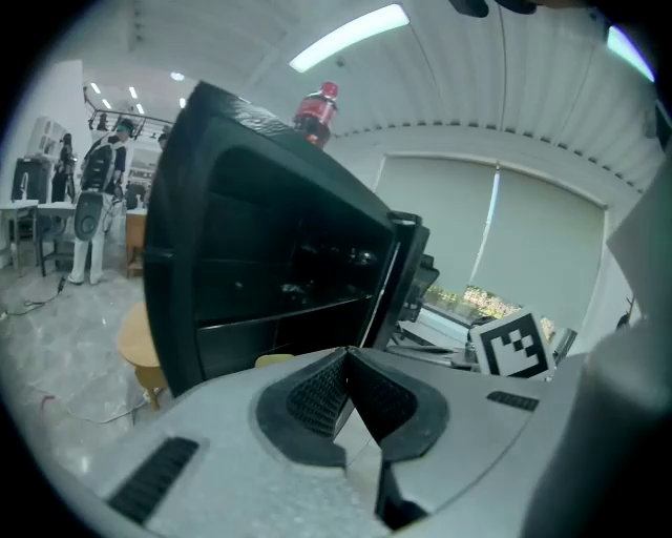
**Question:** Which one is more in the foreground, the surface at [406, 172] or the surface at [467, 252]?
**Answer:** the surface at [467, 252]

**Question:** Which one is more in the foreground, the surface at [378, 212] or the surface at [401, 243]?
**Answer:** the surface at [378, 212]

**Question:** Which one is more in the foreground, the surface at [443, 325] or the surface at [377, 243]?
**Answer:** the surface at [377, 243]

